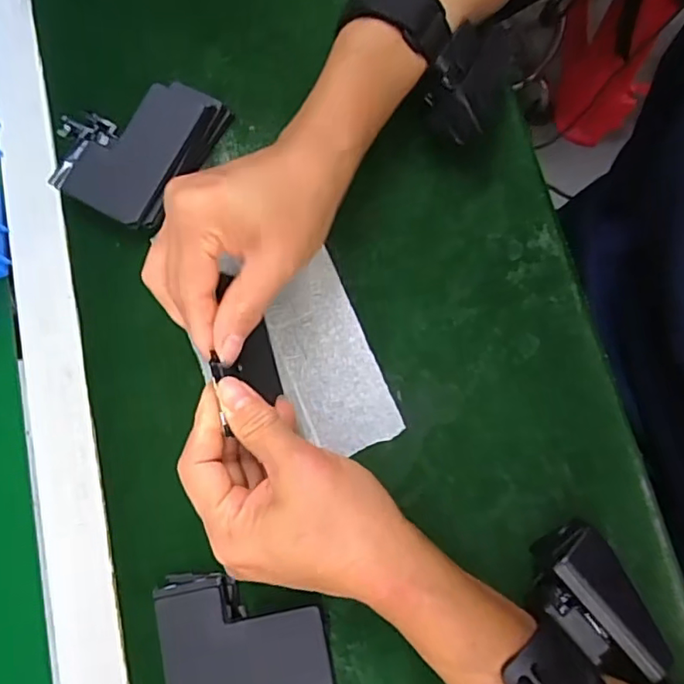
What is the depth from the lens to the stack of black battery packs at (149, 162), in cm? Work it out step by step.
Edge pixels: (177, 82), (94, 210)
Real span across the view ≈ 9.8 cm
Apparent span = √((177 - 94)² + (210 - 82)²) = 153 px
Focal length ≈ 580 px
Depth = focal length · real span / apparent span = 580 · 9.8 / 153 = 37.2 cm
